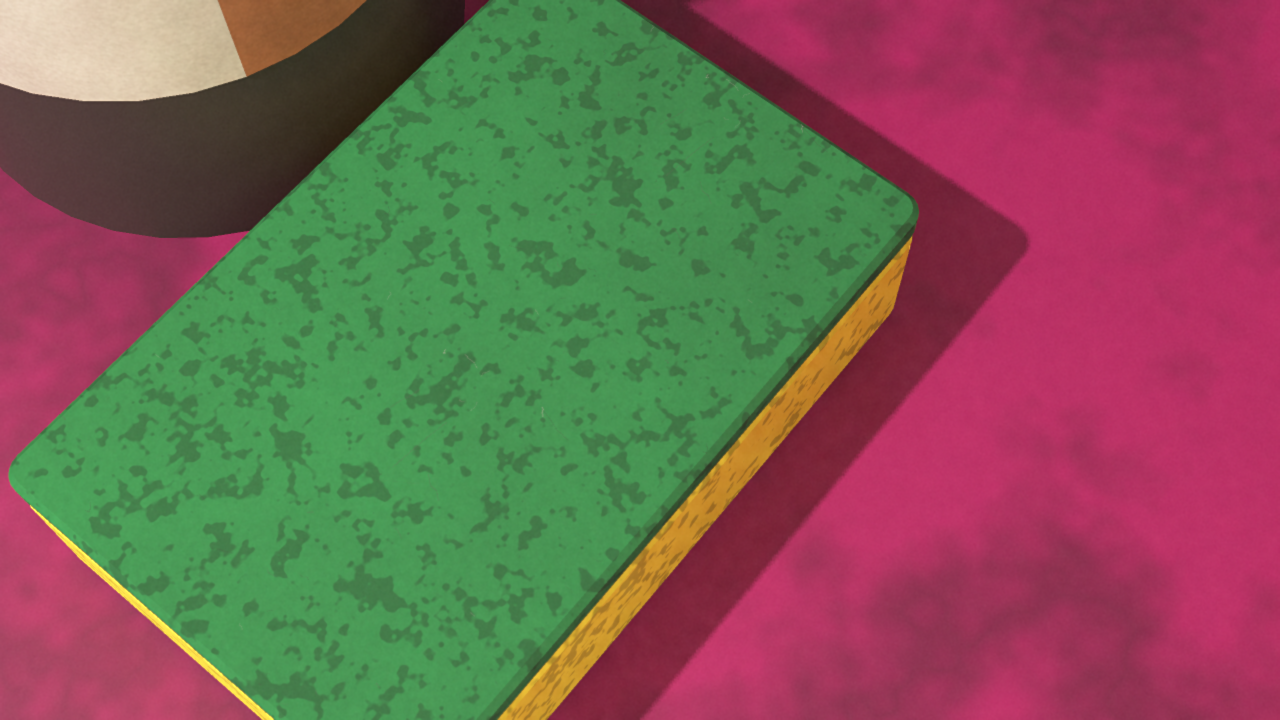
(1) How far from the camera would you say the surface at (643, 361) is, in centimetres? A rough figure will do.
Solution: Approximately 24 cm.
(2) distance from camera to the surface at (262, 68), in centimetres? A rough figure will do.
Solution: Approximately 25 cm.
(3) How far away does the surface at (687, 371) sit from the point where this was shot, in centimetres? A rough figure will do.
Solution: Approximately 24 cm.
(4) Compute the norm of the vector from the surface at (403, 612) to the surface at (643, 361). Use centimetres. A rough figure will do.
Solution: Approximately 5 cm.
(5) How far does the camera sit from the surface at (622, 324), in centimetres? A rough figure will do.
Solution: Approximately 24 cm.
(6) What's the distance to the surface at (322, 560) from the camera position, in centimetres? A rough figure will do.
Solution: Approximately 22 cm.
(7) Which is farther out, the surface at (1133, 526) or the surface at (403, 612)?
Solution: The surface at (1133, 526).
